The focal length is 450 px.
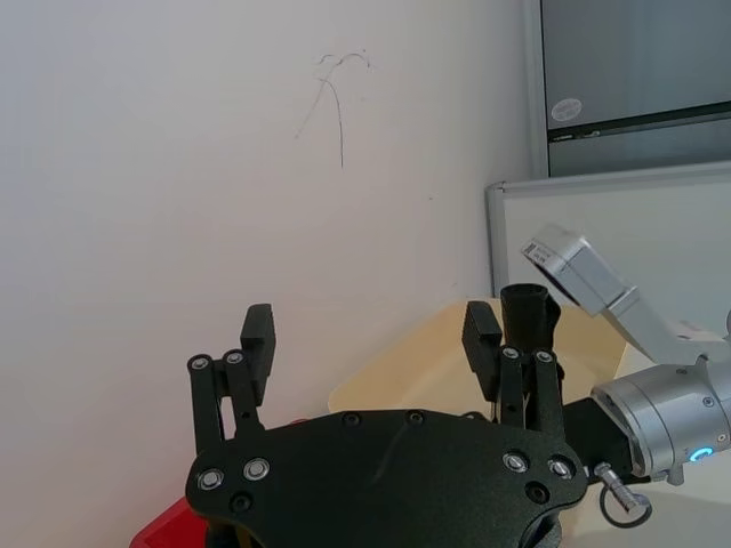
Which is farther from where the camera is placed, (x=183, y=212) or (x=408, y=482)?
(x=183, y=212)

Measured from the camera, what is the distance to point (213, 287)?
448 millimetres

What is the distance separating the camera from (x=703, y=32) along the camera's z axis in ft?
3.810

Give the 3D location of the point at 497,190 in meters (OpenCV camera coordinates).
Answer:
(0.300, -0.194, 1.012)

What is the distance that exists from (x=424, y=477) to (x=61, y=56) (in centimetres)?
38.2

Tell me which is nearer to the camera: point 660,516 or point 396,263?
point 660,516

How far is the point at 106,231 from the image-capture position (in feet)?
1.184

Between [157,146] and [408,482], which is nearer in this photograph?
[408,482]

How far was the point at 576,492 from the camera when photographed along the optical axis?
0.109m

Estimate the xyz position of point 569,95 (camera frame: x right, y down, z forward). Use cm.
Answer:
(61.1, -53.9, 132.9)

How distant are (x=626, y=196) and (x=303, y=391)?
2.380 ft

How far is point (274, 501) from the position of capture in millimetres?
108

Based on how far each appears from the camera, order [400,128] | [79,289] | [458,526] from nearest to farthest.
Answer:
[458,526], [79,289], [400,128]

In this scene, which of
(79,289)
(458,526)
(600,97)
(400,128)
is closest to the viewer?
(458,526)

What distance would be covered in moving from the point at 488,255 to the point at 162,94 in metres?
0.827

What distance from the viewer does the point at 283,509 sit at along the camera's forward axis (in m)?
0.106

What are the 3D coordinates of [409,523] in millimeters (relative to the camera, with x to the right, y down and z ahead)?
(10, 57, 104)

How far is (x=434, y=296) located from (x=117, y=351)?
57.6cm

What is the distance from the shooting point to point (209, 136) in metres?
0.433

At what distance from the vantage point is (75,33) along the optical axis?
33.2 cm

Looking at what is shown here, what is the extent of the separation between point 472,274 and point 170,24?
29.68 inches

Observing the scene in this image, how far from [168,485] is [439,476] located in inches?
15.24

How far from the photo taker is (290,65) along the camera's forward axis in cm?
51.3
